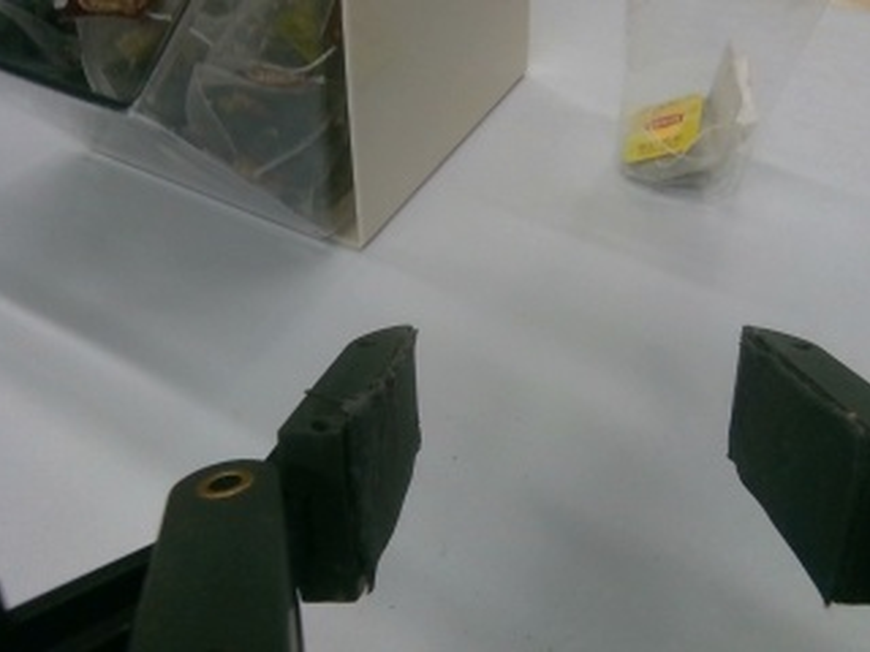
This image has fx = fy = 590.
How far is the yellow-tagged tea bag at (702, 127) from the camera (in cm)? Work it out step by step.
Actual size: about 4.7 cm
Opposite edges: (634, 175), (751, 95)
Size in pixels = sqrt((751 - 634)^2 + (175 - 95)^2) = 142 px
Distance from the camera = focal length * actual size / size in pixels = 590 * 4.7 / 142 = 19.5 cm
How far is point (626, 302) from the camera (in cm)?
18.4
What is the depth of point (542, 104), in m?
0.247
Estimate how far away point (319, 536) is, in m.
0.071
